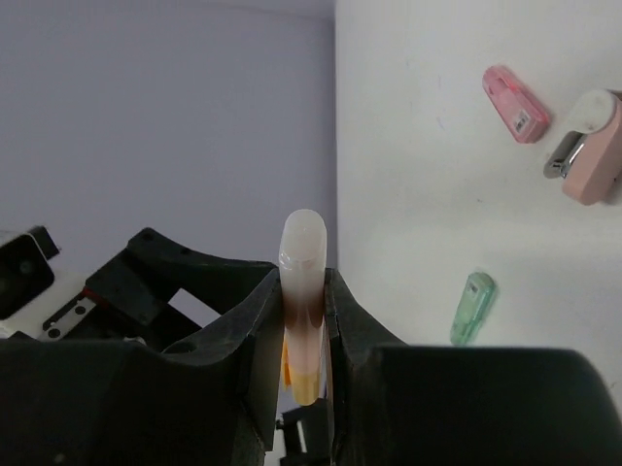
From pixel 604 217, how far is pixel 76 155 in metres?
0.792

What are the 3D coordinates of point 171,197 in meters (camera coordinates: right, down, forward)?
(-0.288, -0.064, 0.741)

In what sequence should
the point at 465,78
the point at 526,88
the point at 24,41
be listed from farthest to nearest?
the point at 24,41
the point at 465,78
the point at 526,88

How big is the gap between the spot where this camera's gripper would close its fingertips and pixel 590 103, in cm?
20.4

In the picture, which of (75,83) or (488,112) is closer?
(488,112)

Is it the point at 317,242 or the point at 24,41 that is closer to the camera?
the point at 317,242

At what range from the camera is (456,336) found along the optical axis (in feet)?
1.225

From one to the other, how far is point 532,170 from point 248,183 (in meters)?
0.578

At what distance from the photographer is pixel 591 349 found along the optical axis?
249 millimetres

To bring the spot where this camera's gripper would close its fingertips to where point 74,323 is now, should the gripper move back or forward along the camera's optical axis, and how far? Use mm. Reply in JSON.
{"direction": "forward", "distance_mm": 84}

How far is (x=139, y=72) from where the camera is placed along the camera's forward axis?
742 mm

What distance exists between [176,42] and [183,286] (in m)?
0.677

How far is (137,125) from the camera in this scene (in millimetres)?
734

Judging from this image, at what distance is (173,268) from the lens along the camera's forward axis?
0.262 metres

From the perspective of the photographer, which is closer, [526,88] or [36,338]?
[36,338]

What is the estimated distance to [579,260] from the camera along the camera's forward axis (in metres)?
0.257

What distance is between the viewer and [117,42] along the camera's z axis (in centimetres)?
73.4

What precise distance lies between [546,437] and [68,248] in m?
0.811

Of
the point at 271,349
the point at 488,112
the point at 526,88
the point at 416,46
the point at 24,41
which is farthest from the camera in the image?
the point at 24,41

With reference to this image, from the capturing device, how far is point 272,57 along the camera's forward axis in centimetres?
81.2

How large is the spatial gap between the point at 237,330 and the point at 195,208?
2.314 feet

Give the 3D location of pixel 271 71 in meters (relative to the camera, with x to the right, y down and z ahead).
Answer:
(-0.102, -0.339, 0.809)

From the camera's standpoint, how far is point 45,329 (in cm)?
22.5

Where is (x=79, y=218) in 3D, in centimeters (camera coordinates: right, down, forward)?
(-44.2, -2.1, 69.5)

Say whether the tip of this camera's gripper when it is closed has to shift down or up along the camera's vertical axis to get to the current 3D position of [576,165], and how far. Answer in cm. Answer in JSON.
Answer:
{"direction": "up", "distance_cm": 5.9}

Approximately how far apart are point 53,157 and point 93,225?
0.142 metres

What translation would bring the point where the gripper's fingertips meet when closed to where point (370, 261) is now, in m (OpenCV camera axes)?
(0.087, 0.031, 0.458)
